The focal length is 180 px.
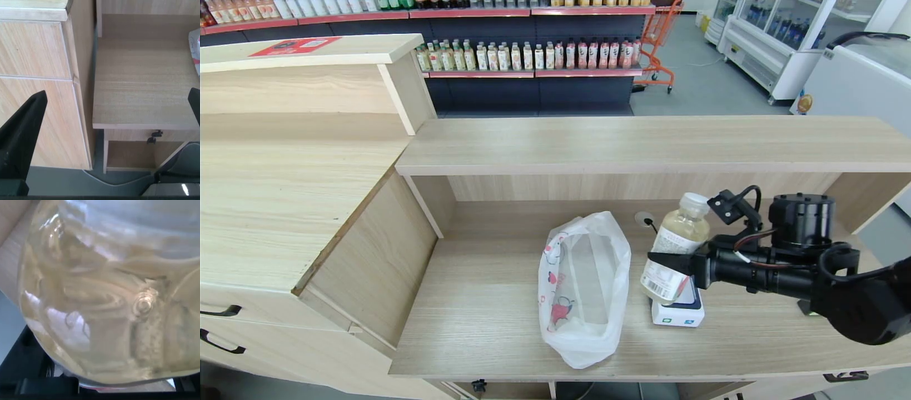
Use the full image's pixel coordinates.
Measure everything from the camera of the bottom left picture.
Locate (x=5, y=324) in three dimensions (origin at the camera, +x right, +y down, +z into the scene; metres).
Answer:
(-0.697, 0.183, 1.302)

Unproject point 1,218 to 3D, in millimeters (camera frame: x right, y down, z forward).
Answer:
(-289, -239, 513)

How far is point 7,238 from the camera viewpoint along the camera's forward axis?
1.754 feet

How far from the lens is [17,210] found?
1.736ft

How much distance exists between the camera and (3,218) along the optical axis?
0.52 m

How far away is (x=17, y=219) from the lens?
0.54 m

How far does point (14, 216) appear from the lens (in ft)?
1.75

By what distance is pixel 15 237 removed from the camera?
52.2cm

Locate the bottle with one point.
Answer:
(141, 305)

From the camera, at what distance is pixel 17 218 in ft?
1.78

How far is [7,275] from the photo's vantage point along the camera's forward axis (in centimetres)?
47.8
